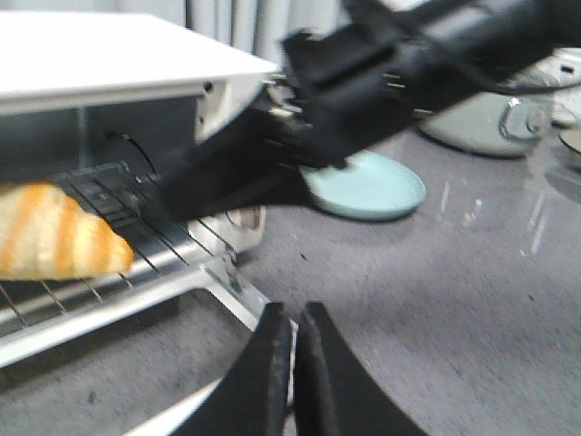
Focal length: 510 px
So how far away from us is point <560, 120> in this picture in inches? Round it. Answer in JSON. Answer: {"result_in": 46}
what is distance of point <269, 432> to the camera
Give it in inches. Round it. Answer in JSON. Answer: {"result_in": 3}
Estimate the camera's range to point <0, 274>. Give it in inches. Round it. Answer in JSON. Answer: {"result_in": 13}
